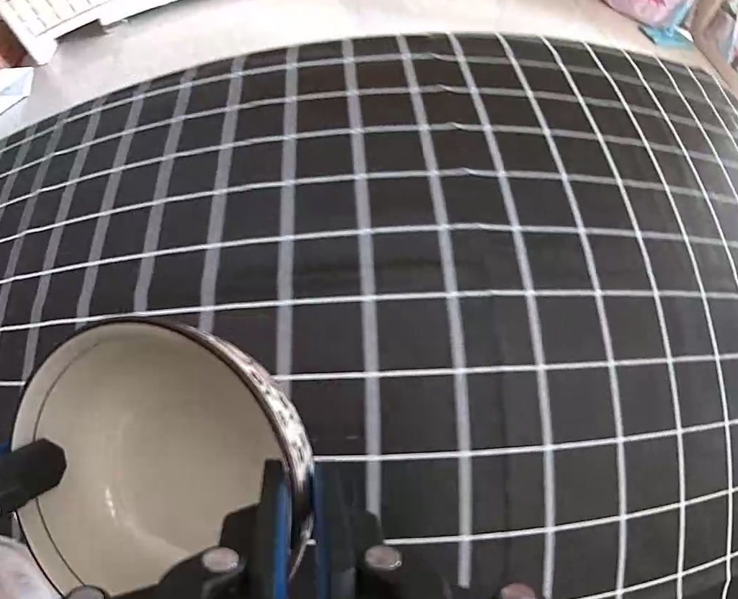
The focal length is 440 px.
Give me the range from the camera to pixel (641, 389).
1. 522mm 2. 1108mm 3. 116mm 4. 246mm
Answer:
4
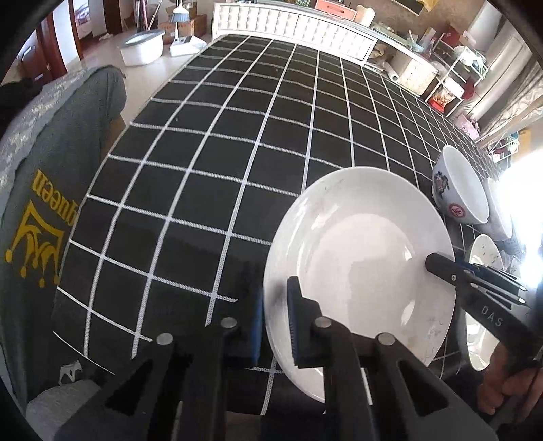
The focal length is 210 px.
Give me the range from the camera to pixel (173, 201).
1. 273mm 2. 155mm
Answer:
2
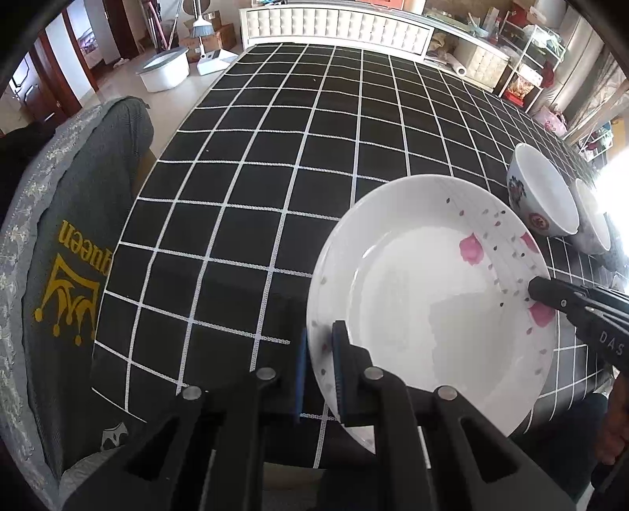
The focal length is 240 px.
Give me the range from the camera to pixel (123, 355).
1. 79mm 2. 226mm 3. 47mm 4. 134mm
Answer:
4
